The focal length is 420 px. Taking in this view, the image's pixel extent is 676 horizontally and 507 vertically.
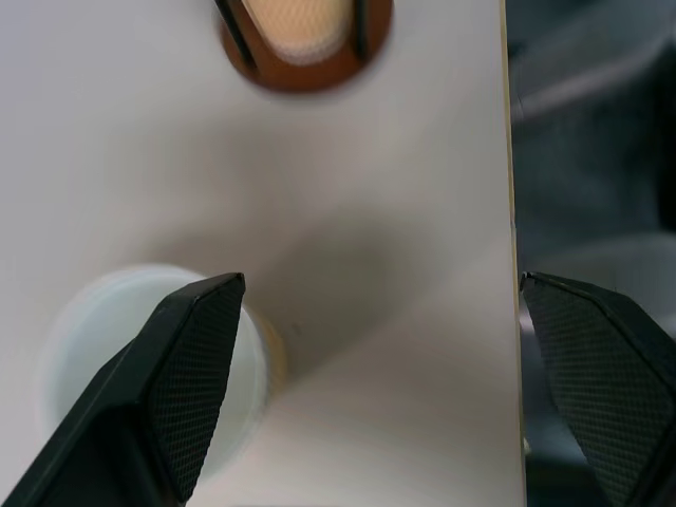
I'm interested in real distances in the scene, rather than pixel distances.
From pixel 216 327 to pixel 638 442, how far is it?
0.075 m

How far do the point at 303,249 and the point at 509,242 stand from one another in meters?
0.106

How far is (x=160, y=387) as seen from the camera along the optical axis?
0.200 ft

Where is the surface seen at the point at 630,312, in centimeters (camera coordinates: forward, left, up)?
(7.3, -5.2, -1.0)

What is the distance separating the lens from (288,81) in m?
0.229

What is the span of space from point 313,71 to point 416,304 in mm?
138

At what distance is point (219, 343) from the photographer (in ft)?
0.279

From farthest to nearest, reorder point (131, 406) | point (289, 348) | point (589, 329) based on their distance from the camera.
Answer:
point (289, 348) → point (589, 329) → point (131, 406)

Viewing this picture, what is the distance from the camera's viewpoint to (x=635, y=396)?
0.065 meters

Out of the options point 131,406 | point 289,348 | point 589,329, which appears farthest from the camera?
point 289,348

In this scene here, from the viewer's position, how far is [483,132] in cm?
22.0

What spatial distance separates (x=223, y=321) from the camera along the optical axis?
0.292 feet

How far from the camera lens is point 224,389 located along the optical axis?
8.9 cm

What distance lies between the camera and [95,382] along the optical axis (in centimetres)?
6.1

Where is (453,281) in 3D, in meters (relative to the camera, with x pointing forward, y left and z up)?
(0.211, -0.058, -0.013)

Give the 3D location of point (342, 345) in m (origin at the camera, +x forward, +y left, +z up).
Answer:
(0.208, -0.002, -0.045)

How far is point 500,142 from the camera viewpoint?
219mm

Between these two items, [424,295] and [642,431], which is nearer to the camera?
[642,431]

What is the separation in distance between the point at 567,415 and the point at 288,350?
146 millimetres

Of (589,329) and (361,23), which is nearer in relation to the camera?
(589,329)

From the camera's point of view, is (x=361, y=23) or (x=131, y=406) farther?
(x=361, y=23)
